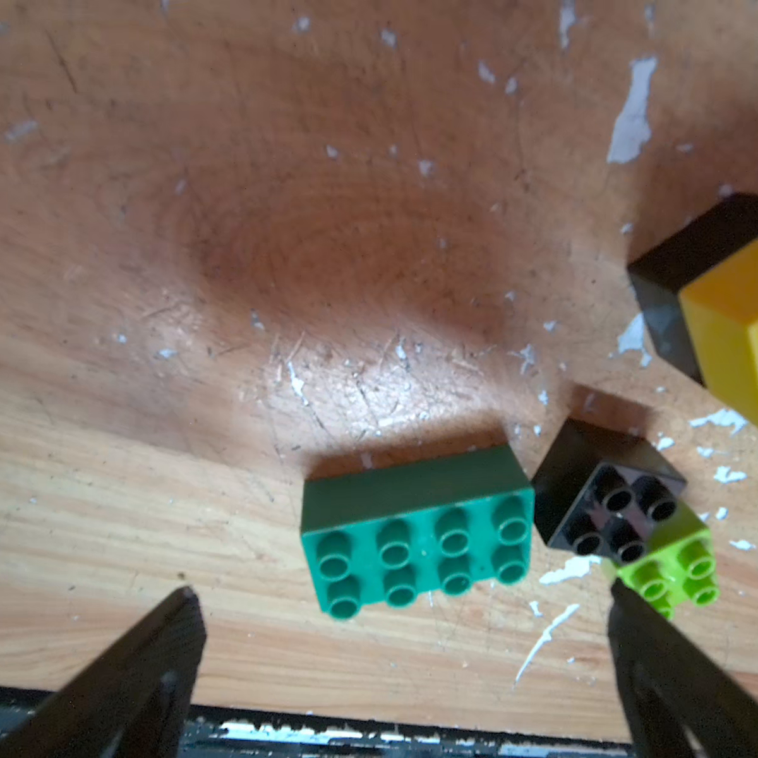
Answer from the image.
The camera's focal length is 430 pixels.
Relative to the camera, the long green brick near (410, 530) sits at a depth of twelve centimetres.
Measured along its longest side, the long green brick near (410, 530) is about six centimetres.
